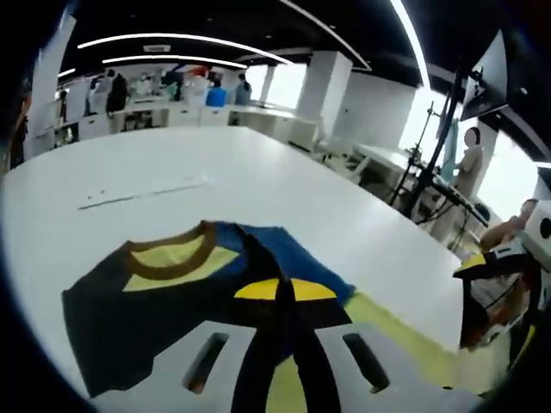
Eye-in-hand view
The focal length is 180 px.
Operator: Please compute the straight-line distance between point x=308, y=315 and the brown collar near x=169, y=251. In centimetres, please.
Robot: 18.6 cm
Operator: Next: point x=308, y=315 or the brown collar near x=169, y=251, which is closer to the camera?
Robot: Point x=308, y=315
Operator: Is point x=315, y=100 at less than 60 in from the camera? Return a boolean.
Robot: False
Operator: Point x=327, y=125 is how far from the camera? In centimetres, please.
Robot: 382.0 cm
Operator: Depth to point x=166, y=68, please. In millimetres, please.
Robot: 3526 mm
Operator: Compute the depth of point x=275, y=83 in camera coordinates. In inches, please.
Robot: 189.1 in
